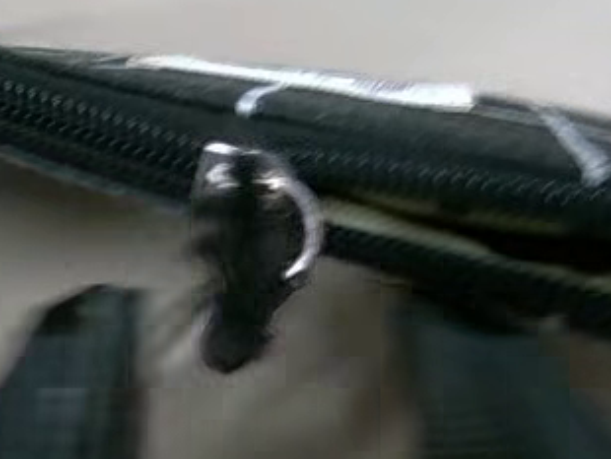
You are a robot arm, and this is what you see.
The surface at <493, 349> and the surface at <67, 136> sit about 61 millimetres from each other.
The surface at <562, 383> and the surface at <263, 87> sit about 55 millimetres from each other.
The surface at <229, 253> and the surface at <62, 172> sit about 33 millimetres from each other.
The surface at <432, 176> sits 94 millimetres from the camera.
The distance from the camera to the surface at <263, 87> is 106 millimetres.
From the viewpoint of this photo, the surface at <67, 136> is 103 millimetres away.
